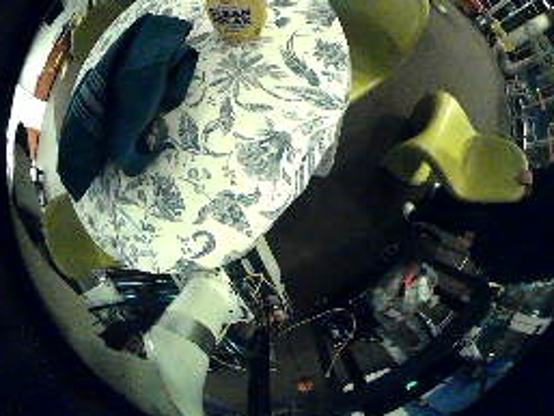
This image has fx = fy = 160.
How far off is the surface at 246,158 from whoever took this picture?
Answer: The surface at 246,158 sits about 24.1 cm away.
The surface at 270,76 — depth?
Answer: 21.3 cm from the camera.
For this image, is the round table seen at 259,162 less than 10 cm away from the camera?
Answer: No
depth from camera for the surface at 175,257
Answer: Somewhere near 27.6 cm.
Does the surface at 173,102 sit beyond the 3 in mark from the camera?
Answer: Yes
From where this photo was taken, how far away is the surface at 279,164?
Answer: Approximately 24.1 cm.
